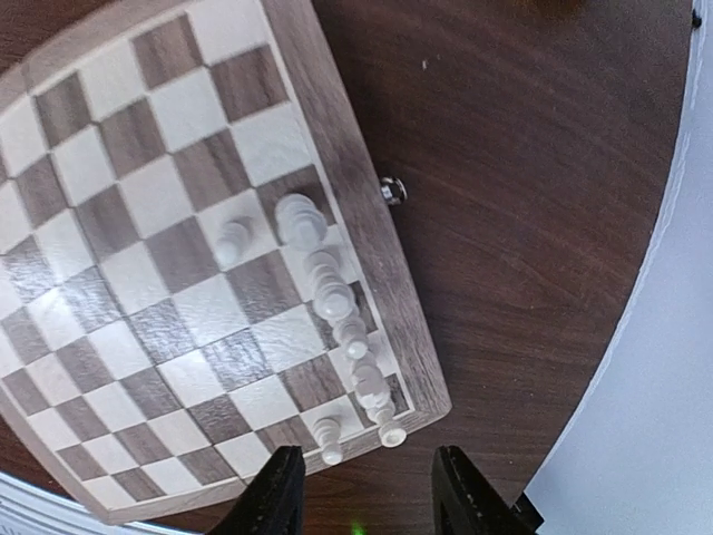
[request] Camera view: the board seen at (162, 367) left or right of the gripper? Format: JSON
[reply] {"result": "left"}
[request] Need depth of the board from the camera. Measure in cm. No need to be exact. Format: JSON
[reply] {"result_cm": 18}
